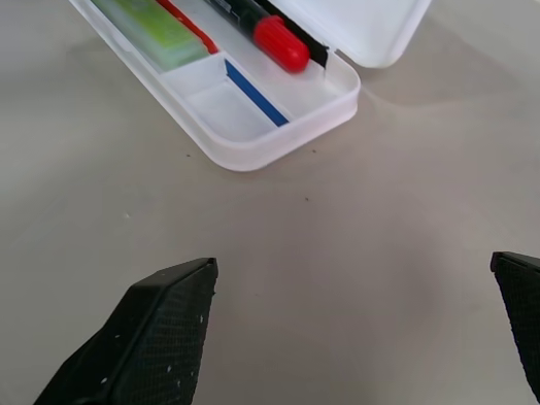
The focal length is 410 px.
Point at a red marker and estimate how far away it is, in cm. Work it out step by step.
Position in the image: (270, 32)
Edge pixels: (244, 32), (264, 10)
Apparent size = √((264 − 244)² + (32 − 10)²) = 30 px
True size ≈ 1.6 cm
Distance from the camera = focal length × true size ÷ apparent size = 410 × 1.6 ÷ 30 = 21.9 cm
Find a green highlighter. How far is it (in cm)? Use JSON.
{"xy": [144, 22], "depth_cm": 20.7}
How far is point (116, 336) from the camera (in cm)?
6.3
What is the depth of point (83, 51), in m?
0.22
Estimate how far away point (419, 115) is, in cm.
21.7
